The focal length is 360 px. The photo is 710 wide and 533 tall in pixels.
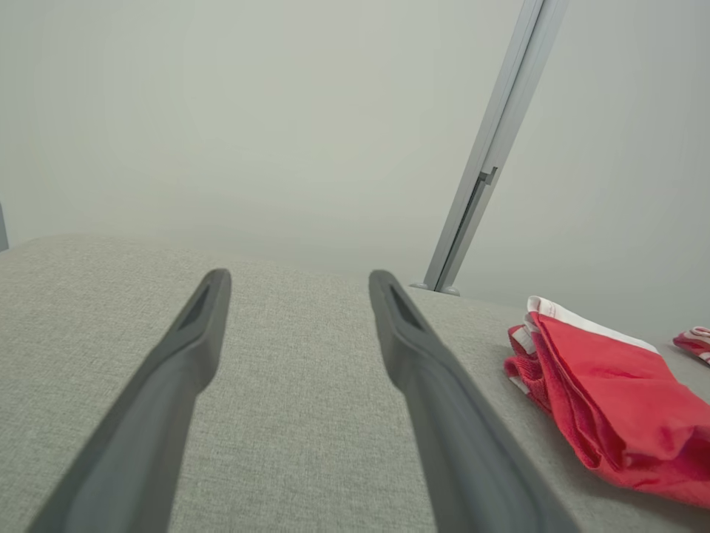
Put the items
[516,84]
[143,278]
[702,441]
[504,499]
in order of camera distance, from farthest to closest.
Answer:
[516,84] → [143,278] → [702,441] → [504,499]

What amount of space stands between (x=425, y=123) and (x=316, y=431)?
1.951ft

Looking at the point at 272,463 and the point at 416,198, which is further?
the point at 416,198

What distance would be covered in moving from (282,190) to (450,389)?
69.5cm

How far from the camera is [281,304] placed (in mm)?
374

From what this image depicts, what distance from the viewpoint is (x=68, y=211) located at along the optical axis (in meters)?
0.73

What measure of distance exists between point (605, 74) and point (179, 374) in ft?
2.74

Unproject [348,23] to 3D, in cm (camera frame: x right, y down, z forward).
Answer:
(-1.0, -41.5, 60.2)

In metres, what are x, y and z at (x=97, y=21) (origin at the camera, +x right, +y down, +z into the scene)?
(-0.459, -0.442, 0.572)

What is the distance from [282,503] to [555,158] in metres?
0.75

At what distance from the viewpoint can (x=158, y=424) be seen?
0.193 feet

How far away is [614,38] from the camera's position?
634 mm

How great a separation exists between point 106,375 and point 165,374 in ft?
0.75

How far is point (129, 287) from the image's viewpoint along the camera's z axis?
33.8 cm

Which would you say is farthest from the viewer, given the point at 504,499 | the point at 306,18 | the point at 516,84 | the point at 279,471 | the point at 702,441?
the point at 516,84

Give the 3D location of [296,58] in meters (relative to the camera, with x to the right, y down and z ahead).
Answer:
(-0.102, -0.370, 0.620)

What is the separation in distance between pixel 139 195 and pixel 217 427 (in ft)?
2.17

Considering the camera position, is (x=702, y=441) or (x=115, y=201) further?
(x=115, y=201)

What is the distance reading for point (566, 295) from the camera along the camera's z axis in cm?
84.6

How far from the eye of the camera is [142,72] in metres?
0.61

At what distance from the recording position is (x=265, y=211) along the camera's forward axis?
0.74 meters

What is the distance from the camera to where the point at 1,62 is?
1.935ft

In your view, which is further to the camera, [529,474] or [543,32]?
[543,32]
